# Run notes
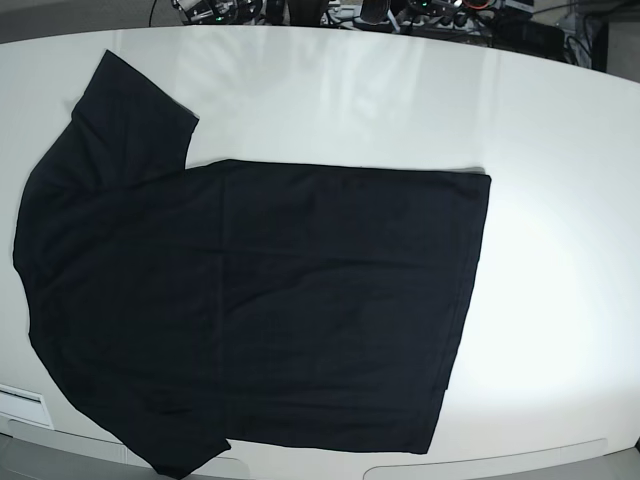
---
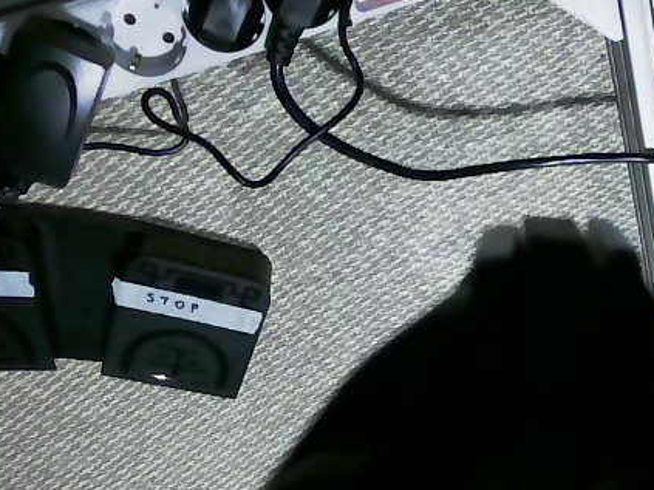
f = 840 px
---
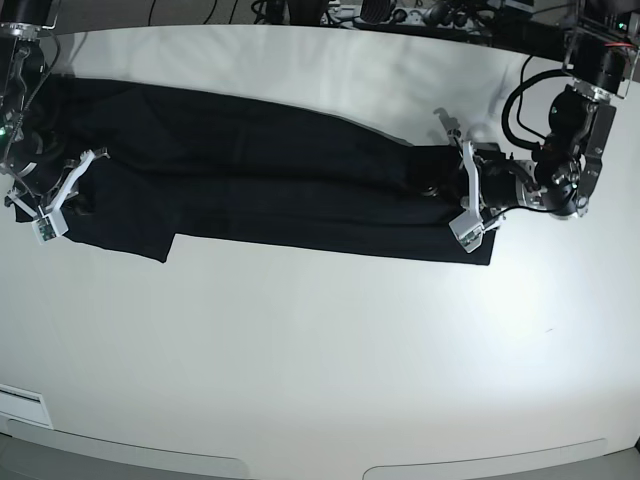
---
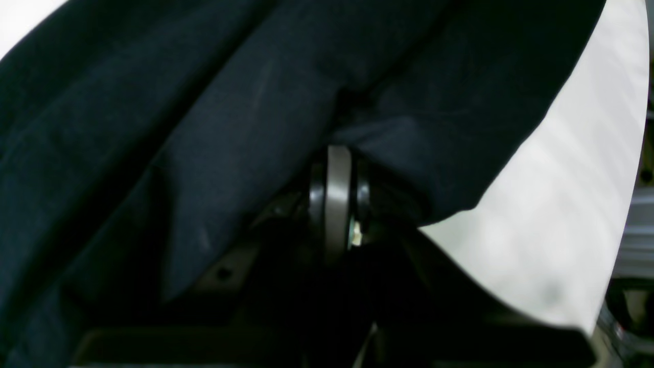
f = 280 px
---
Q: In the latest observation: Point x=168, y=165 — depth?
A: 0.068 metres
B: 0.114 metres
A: B
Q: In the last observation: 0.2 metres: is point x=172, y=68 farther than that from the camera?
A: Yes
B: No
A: B
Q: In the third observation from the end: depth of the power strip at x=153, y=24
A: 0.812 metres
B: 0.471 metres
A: B
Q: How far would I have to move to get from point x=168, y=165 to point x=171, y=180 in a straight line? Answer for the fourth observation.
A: 0.007 metres
